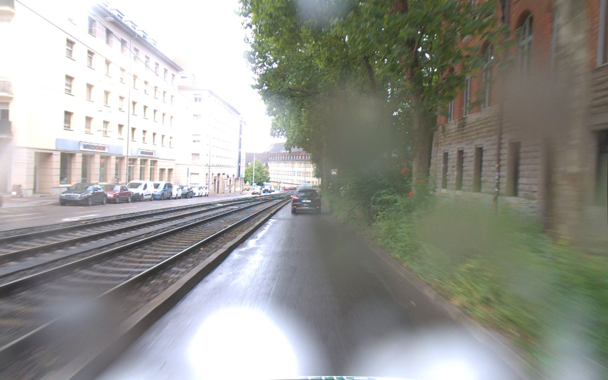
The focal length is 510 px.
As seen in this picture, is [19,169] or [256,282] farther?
[19,169]

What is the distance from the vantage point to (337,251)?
496 inches

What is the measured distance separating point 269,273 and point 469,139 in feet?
55.6

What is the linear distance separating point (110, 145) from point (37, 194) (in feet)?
38.1

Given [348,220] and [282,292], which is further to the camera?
[348,220]

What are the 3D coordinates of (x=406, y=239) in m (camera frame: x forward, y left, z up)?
(10.25, -1.95, -1.00)

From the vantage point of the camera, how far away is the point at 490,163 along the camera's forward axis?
20.8 m

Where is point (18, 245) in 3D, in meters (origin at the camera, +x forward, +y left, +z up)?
(12.92, 7.33, -1.42)

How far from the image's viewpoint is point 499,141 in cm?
1979

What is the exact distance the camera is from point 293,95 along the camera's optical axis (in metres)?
33.4

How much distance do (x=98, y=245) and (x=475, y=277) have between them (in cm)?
965

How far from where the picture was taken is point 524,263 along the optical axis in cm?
592

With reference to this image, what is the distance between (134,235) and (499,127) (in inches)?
549

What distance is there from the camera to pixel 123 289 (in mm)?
7360

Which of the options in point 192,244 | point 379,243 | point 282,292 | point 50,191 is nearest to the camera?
point 282,292

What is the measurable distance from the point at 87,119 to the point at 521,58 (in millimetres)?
42488

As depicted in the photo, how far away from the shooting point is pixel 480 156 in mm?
22759

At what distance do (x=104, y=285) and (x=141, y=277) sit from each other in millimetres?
718

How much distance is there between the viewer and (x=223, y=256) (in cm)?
1070

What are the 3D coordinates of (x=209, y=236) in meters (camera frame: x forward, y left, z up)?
(16.96, 3.30, -1.58)

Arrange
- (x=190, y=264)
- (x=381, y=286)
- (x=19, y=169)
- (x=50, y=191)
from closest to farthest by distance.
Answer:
(x=381, y=286) < (x=190, y=264) < (x=19, y=169) < (x=50, y=191)

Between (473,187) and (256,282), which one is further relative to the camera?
(473,187)

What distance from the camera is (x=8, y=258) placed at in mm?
10111
